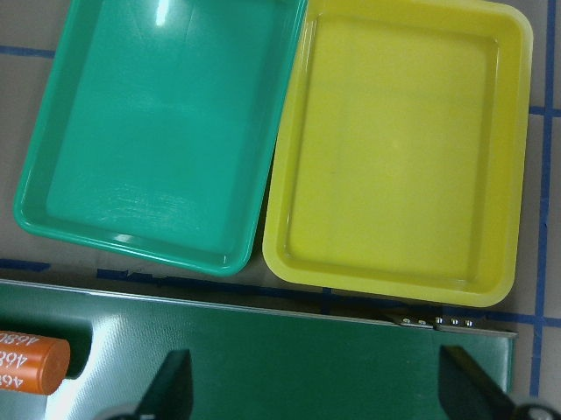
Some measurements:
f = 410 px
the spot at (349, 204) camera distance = 44.7 cm.
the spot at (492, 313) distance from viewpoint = 44.2 cm.
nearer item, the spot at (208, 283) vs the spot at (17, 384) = The spot at (17, 384).
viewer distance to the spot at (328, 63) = 45.9 cm.
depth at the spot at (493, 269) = 42.7 cm.
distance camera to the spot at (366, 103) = 45.7 cm.
